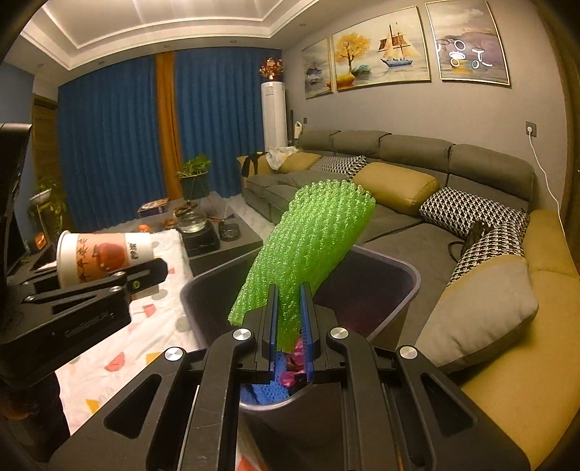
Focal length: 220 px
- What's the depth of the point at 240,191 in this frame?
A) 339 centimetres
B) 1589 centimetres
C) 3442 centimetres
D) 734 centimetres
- A
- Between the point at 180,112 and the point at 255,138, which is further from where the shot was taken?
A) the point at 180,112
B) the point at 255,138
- B
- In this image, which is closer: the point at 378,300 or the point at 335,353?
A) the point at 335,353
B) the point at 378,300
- A
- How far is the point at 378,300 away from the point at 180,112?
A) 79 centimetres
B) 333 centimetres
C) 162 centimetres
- B
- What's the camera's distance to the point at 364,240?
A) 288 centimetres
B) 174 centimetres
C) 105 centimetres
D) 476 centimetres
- C
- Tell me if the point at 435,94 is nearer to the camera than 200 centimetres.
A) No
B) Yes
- B
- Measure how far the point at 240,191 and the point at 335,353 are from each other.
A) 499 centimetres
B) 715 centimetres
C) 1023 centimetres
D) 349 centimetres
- D
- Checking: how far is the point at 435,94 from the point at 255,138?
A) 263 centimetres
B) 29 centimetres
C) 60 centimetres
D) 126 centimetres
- A
